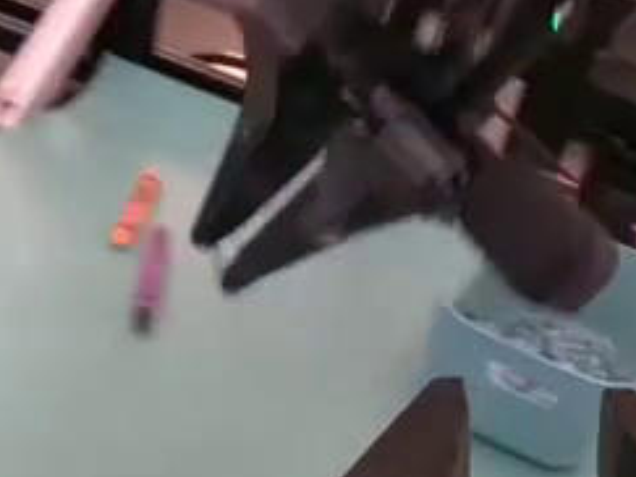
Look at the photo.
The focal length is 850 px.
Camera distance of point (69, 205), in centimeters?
about 48.3cm
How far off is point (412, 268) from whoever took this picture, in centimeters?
about 50.3cm
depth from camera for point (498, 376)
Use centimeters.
about 35.9cm
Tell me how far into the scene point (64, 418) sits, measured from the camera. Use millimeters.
about 346mm
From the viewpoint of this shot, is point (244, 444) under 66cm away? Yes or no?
yes
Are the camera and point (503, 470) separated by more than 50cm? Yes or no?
no
